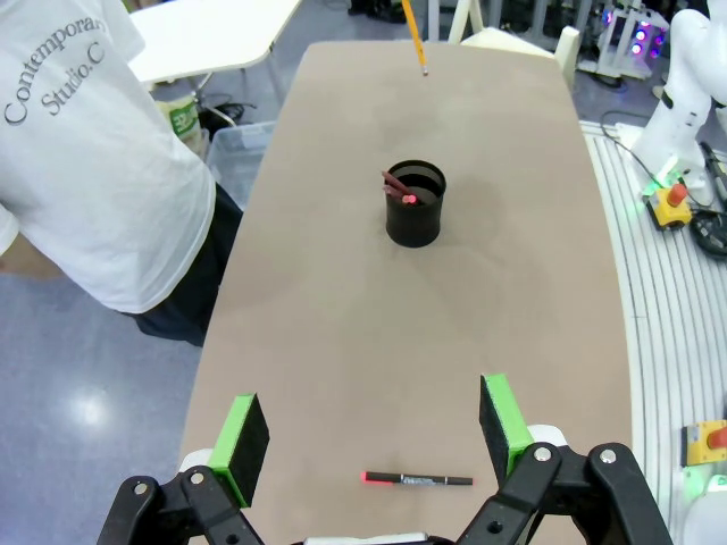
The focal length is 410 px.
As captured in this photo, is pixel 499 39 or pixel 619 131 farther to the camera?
pixel 499 39

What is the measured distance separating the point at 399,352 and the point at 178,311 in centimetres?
51.5

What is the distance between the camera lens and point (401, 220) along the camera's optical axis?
0.55 metres

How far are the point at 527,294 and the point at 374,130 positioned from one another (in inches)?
15.76

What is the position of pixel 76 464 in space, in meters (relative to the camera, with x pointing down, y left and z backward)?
(0.784, 1.251, -1.336)

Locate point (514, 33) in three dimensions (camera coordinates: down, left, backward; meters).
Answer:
(-1.523, -0.896, -2.081)

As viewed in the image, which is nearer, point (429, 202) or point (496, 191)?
point (429, 202)

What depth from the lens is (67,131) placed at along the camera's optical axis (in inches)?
16.97

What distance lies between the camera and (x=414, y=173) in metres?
0.55

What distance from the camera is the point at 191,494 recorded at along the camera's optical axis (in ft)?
0.30

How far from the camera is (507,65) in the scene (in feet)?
2.62

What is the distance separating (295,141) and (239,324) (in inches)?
14.07

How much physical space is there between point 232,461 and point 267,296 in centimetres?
47.7

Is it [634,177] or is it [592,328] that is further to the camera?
[634,177]

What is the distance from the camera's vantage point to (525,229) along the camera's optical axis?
0.60m

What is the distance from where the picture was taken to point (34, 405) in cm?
145.8

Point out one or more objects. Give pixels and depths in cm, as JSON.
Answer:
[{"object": "black pen", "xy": [416, 478], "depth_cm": 44.3}, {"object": "worktop", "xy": [454, 341], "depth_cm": 53.0}, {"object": "pen holder", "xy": [414, 223], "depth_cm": 54.6}]

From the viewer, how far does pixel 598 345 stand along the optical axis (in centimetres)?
50.8
